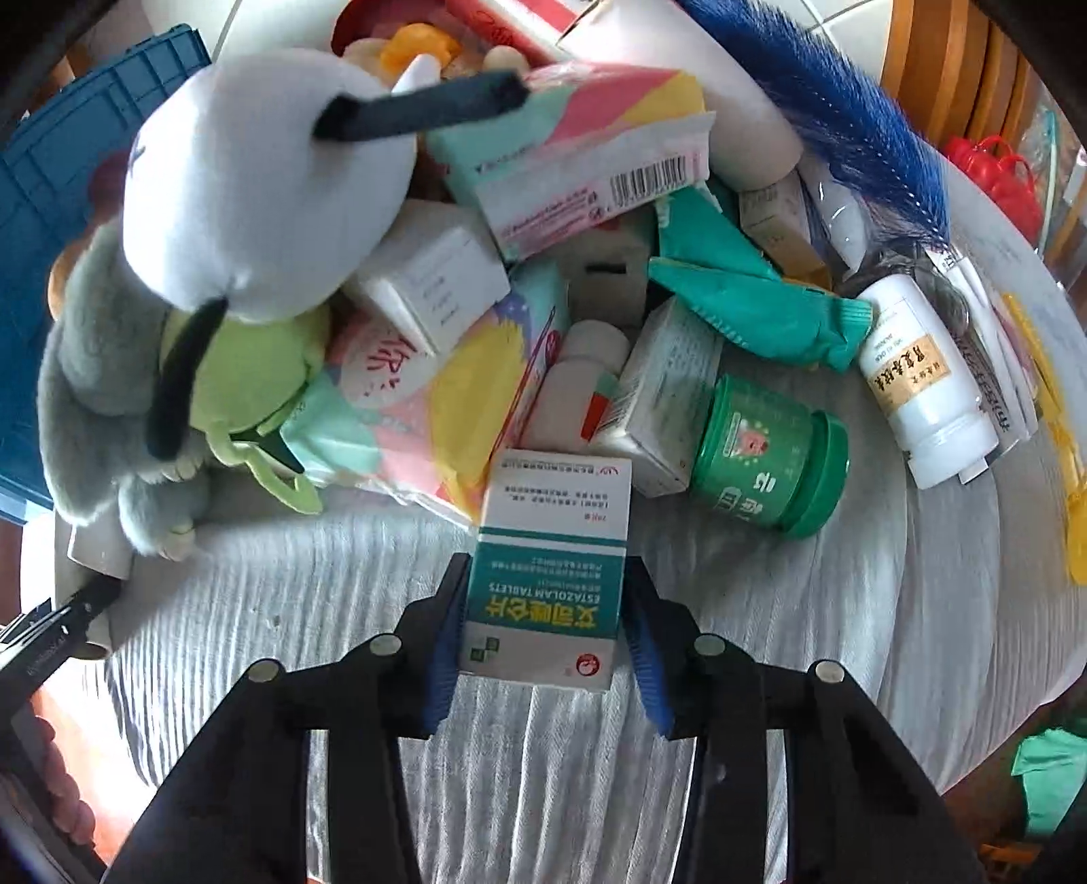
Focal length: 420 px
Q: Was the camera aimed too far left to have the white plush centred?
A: no
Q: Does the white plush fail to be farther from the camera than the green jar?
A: yes
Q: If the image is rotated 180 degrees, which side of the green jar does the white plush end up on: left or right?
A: right
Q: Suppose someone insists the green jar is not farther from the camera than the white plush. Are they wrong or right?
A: wrong
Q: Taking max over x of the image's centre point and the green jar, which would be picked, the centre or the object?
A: the object
